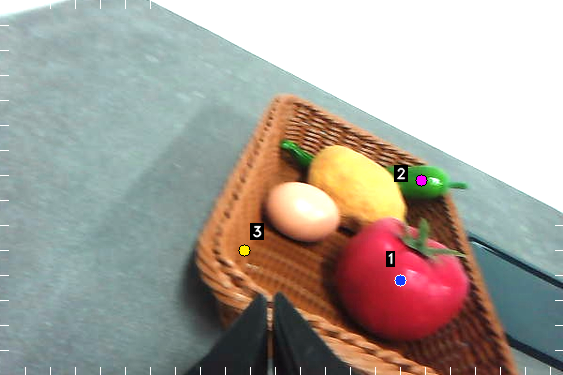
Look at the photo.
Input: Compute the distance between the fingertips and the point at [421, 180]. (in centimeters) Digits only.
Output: 31.2
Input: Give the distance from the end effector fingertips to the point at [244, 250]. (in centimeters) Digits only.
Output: 16.8
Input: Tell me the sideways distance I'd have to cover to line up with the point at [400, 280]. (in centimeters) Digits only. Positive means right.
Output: +7.6
